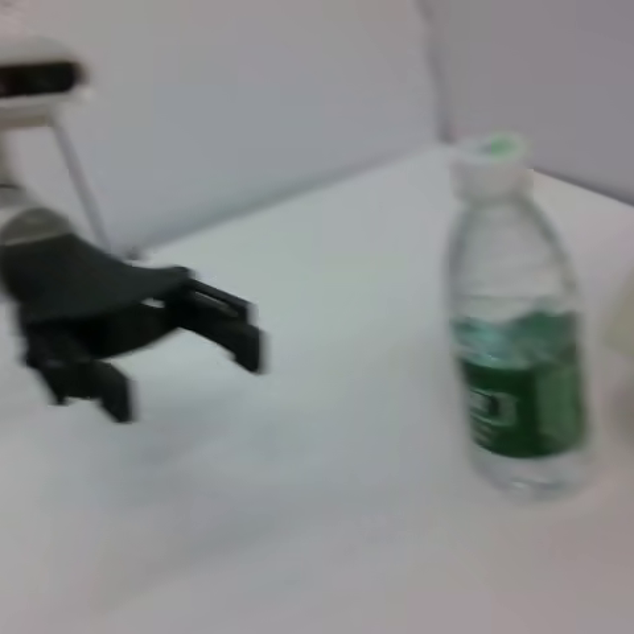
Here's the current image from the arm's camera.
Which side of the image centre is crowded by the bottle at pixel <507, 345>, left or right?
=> Right.
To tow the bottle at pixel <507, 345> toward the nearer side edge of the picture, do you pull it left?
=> No.
